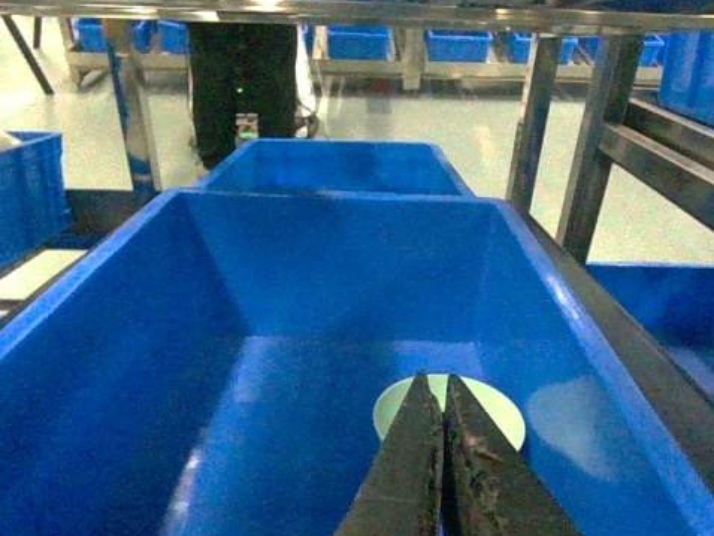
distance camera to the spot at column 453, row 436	3.2 inches
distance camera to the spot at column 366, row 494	2.8 inches
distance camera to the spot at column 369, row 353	25.9 inches
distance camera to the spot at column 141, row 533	16.9 inches
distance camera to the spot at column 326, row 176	40.9 inches
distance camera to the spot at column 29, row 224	37.4 inches
